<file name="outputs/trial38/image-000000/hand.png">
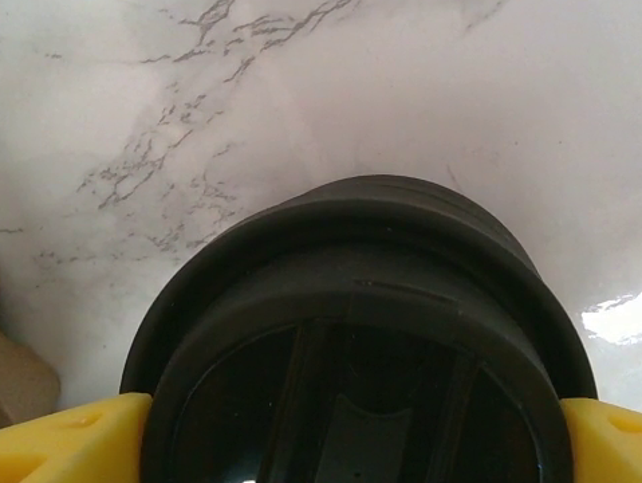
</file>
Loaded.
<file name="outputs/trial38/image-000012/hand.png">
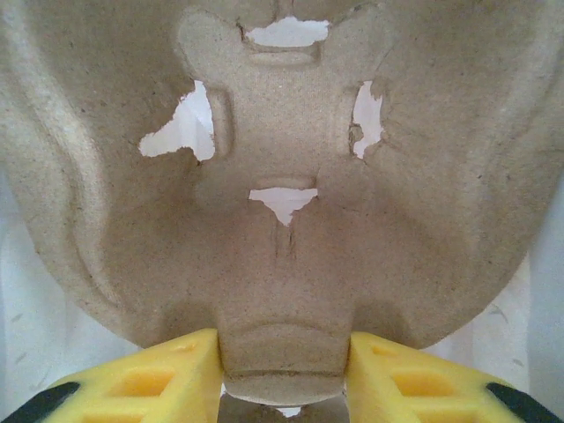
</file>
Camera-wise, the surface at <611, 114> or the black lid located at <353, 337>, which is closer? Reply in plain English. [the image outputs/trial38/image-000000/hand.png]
Looks like the black lid located at <353, 337>.
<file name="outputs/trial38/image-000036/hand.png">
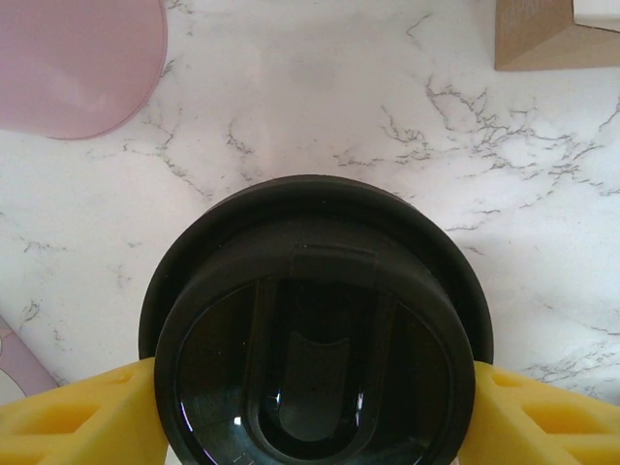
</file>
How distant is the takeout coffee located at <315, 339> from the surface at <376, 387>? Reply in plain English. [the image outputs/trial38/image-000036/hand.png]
1.7 centimetres
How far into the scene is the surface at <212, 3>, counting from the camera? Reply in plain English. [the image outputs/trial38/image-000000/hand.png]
Estimated at 13.6 centimetres.
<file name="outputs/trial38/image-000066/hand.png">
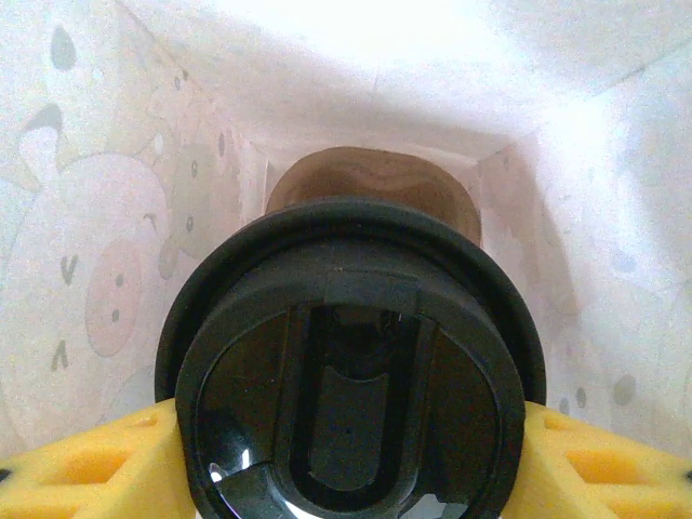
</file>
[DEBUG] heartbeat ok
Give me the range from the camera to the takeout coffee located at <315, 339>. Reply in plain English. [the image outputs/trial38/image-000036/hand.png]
Estimated at 8.0 centimetres.
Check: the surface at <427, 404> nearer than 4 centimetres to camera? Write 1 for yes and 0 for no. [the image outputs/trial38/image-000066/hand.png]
0
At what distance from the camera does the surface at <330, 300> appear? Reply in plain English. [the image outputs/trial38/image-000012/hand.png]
About 8.7 centimetres.
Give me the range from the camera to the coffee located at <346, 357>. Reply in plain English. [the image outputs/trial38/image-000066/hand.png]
Close to 8.0 centimetres.
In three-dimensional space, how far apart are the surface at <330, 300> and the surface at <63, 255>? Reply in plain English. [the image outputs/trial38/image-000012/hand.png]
My estimate is 6.3 centimetres.
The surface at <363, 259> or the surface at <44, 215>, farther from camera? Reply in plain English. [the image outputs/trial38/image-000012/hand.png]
My answer is the surface at <363, 259>.
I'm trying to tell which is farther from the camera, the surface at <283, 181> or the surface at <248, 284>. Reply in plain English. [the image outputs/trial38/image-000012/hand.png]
It's the surface at <283, 181>.
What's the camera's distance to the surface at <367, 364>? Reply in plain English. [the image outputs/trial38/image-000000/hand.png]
Its depth is about 8.1 centimetres.
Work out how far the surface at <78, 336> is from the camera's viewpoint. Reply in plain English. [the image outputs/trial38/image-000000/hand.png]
It's about 16.7 centimetres away.
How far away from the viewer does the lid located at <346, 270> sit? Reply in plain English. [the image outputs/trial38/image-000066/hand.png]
Estimated at 7.2 centimetres.
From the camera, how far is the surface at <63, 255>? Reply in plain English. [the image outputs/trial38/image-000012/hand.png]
Close to 7.8 centimetres.
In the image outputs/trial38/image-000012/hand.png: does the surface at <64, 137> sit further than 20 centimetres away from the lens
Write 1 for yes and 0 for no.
0
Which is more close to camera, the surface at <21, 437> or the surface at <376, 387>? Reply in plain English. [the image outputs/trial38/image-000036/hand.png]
The surface at <21, 437> is the nearer one.
